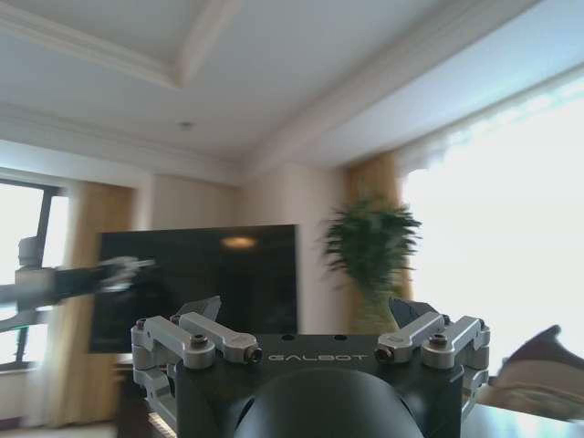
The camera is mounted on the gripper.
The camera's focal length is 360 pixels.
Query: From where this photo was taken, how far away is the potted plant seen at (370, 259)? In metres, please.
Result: 2.161 m.
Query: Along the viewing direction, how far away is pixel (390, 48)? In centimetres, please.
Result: 205.7 cm.
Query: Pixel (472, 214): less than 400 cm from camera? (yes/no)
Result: Yes.
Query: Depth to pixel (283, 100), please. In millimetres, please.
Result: 2611 mm.
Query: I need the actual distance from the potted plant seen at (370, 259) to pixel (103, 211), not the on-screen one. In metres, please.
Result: 2.615 m.
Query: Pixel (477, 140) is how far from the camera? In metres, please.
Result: 2.495 m.
